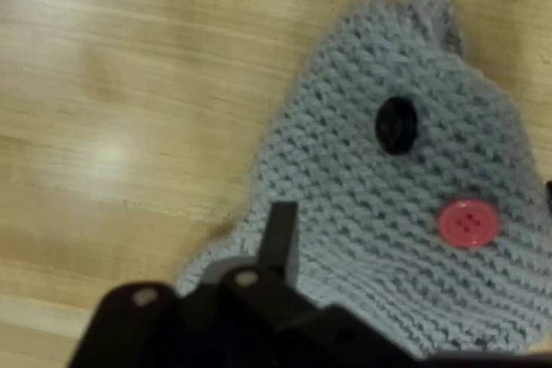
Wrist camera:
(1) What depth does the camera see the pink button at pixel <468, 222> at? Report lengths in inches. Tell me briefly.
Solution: The distance from the camera to the pink button at pixel <468, 222> is 6.9 inches.
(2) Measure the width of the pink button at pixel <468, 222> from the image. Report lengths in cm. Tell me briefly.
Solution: In reality, the pink button at pixel <468, 222> is 1.9 centimetres wide.
